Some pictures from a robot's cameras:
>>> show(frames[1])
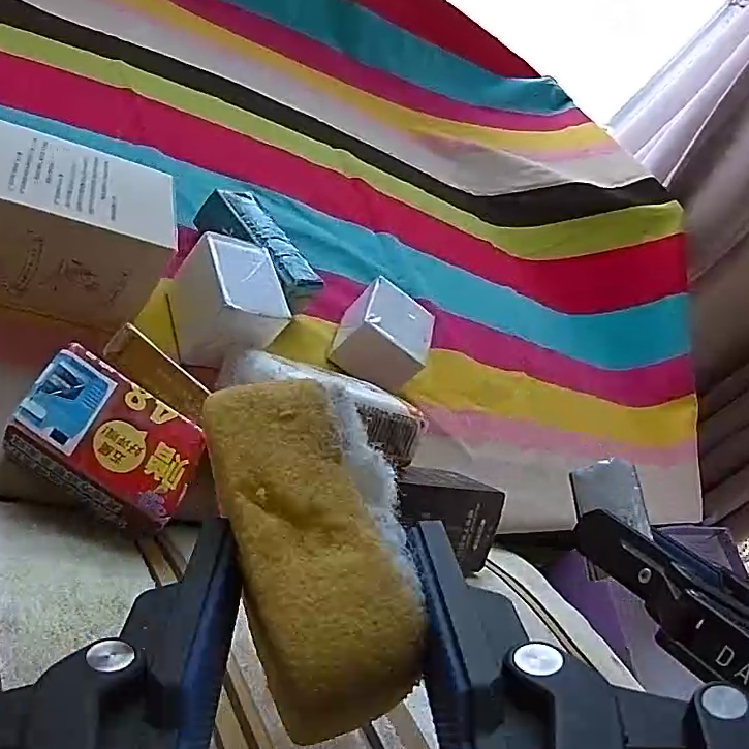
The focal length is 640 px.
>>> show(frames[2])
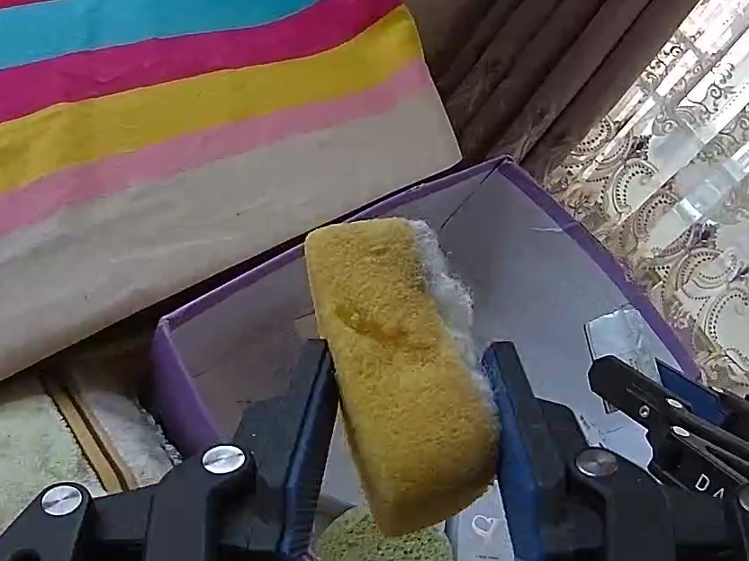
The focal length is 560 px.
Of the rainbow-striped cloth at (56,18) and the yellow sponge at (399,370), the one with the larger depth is the rainbow-striped cloth.
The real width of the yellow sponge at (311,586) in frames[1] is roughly 1.1 inches.
